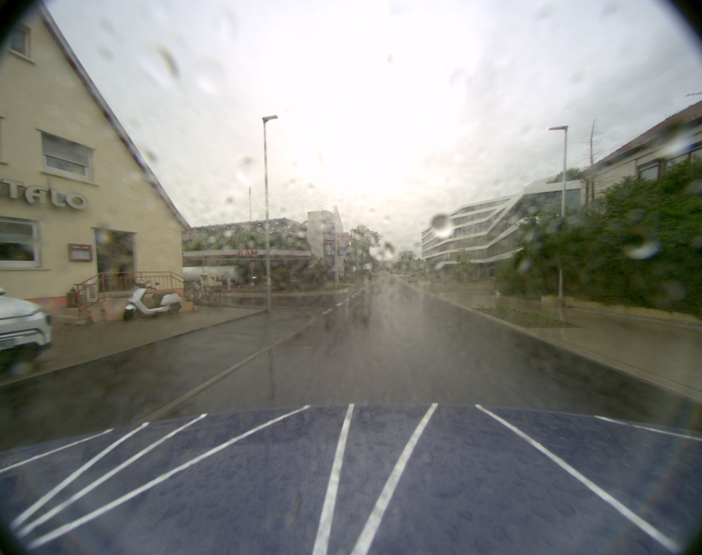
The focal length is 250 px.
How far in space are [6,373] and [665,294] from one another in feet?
47.1

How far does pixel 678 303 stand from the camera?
22.3 ft

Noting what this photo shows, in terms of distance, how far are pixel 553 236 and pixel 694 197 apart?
388cm

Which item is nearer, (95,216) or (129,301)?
(129,301)

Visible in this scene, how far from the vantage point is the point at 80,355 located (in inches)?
190

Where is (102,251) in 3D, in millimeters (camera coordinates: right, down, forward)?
(-9520, -1099, 9393)

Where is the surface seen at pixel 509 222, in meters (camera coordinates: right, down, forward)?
(29.66, -10.87, 46.69)

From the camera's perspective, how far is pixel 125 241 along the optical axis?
351 inches

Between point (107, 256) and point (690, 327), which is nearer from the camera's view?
point (690, 327)

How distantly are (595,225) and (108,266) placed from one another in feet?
60.5

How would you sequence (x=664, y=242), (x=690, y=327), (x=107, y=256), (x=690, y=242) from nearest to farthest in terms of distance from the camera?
(x=690, y=242) → (x=664, y=242) → (x=690, y=327) → (x=107, y=256)

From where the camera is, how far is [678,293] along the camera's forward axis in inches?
268

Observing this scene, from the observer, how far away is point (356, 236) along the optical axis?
243 feet

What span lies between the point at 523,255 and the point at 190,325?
68.6 ft

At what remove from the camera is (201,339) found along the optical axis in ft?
20.4

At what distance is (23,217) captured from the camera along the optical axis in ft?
21.6

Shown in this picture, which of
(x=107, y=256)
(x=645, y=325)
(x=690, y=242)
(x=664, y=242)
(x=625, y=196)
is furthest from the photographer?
(x=107, y=256)

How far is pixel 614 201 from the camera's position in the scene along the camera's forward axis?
869cm

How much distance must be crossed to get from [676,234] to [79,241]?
16.5 m

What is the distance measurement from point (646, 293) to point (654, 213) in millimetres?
2413

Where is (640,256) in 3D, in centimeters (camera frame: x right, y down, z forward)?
(827, -67, 709)

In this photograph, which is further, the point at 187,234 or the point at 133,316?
the point at 187,234

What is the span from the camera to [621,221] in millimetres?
7566
